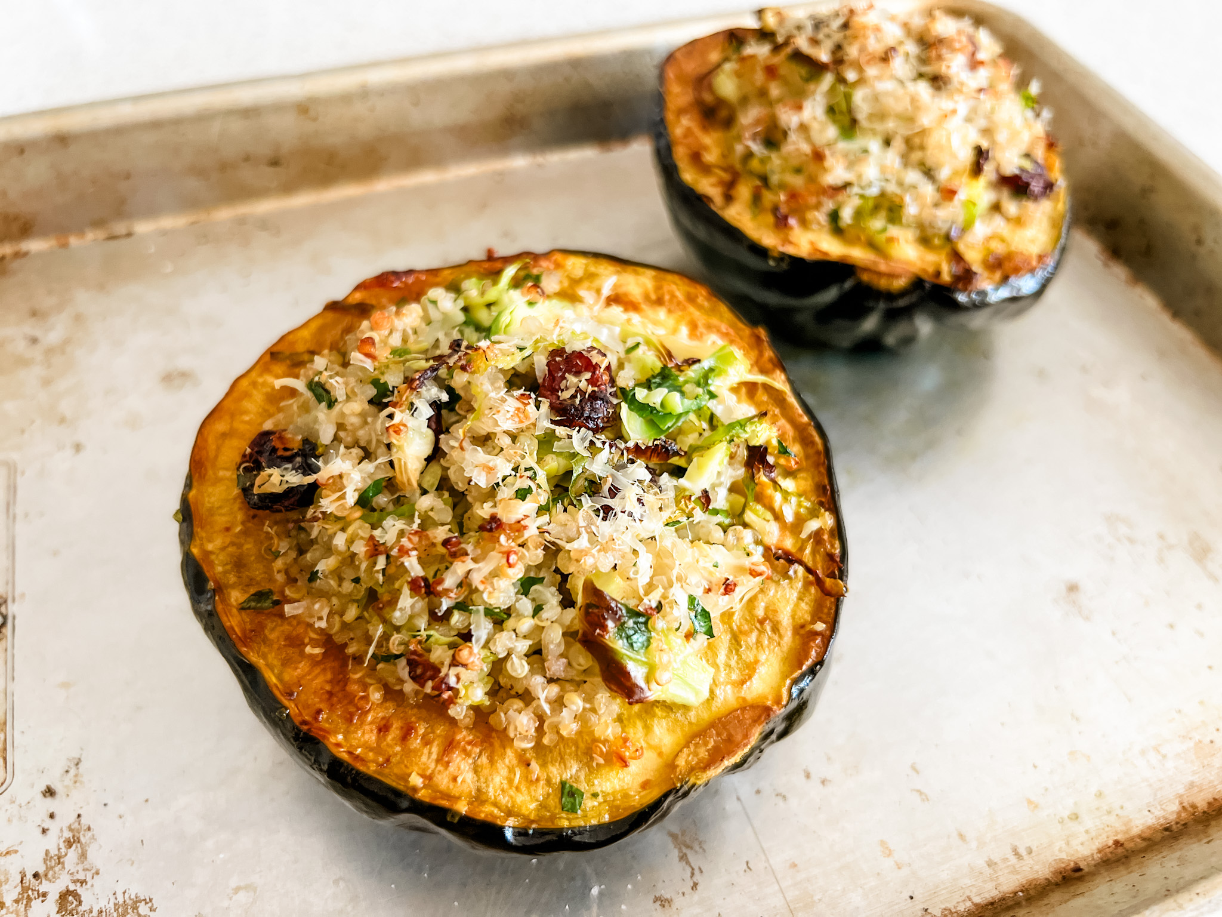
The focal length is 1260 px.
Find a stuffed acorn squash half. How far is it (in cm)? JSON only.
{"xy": [518, 545], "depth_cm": 22.2}
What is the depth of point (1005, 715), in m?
0.281
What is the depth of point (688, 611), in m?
0.228
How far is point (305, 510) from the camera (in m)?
0.239
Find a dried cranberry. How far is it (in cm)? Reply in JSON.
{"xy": [579, 389], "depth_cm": 23.2}
